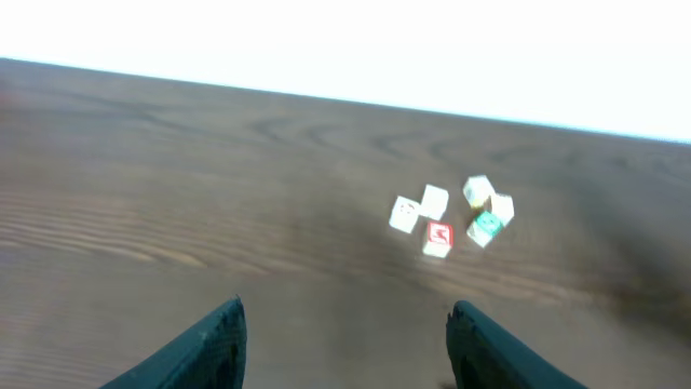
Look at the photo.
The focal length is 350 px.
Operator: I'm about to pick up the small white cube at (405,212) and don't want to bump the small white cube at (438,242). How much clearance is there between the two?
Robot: Around 0.015 meters
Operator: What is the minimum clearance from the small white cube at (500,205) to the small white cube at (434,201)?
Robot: Around 0.056 meters
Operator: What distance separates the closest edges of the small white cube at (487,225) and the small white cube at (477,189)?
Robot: Around 0.027 meters
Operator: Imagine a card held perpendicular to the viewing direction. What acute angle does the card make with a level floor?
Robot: Around 38 deg
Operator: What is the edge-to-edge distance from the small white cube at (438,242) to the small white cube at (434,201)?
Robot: Around 0.025 meters
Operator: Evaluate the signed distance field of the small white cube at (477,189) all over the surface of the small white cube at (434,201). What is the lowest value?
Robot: Around 0.027 meters
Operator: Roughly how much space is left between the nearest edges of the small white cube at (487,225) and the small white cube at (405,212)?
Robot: Around 0.072 meters
